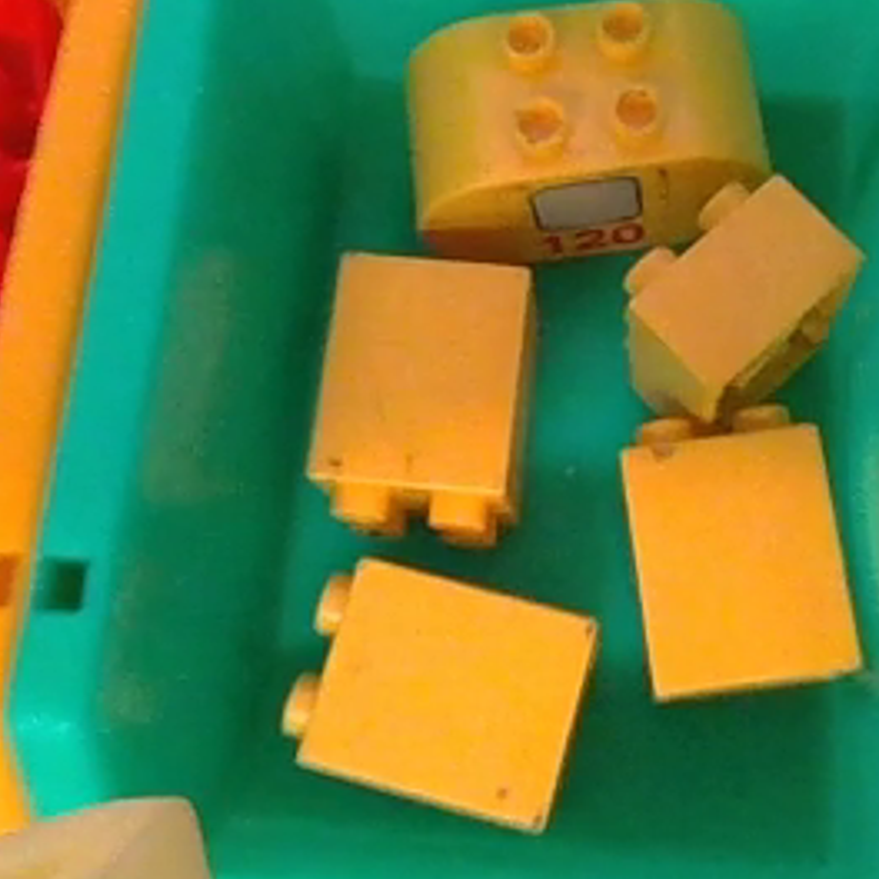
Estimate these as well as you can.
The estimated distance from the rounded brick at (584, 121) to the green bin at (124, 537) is 10 centimetres.
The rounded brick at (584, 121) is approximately 6 centimetres in width.
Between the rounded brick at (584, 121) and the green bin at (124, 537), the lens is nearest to the green bin.
